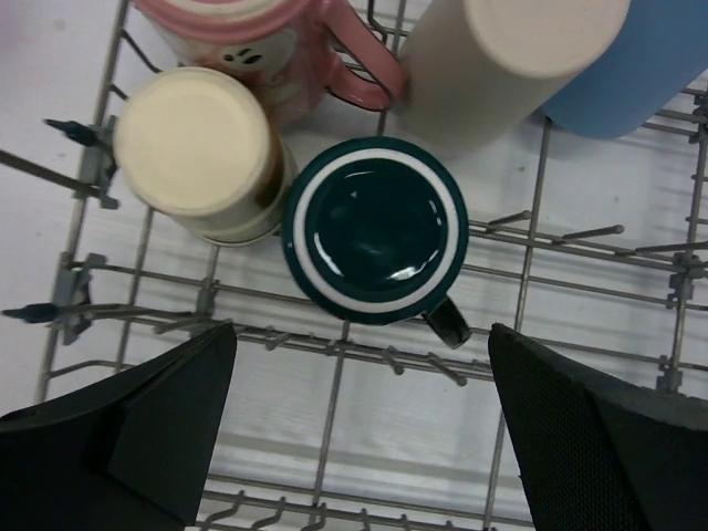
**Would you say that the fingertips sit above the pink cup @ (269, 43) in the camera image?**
Nope.

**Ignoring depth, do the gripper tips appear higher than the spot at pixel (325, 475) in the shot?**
Yep.

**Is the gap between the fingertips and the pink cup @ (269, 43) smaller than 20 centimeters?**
yep

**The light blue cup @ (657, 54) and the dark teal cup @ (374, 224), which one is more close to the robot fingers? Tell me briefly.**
The dark teal cup is nearer.

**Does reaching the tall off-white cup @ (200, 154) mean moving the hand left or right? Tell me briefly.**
Easy: left.

